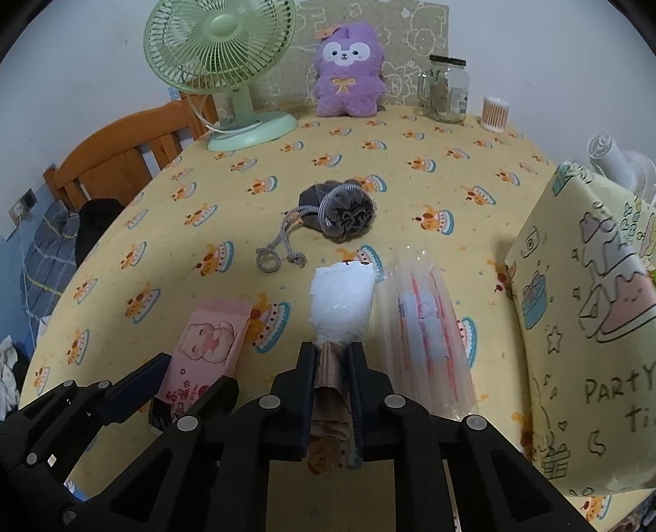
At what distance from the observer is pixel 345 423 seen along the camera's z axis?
96 millimetres

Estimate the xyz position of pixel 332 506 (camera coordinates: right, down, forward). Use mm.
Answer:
(2, 109, 84)

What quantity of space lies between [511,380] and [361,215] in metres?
0.148

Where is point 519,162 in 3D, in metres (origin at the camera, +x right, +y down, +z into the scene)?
(0.288, -0.163, 0.303)

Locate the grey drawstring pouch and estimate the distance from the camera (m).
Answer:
[339,212], 0.183 m

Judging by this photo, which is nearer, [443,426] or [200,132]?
[443,426]

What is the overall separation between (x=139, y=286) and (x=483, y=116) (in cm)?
62.2

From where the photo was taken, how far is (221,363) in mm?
124

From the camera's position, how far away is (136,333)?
0.526ft

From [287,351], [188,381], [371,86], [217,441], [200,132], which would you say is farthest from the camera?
[200,132]

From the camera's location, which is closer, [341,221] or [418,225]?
[341,221]

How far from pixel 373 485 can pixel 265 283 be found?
144 millimetres

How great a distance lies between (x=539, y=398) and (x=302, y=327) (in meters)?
0.142

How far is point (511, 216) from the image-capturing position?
21.3 centimetres

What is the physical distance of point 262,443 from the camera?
59mm

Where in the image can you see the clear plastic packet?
(423,332)

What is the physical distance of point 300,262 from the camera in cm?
19.1

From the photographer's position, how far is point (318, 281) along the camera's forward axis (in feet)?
0.468

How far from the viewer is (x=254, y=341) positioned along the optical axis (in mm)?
151
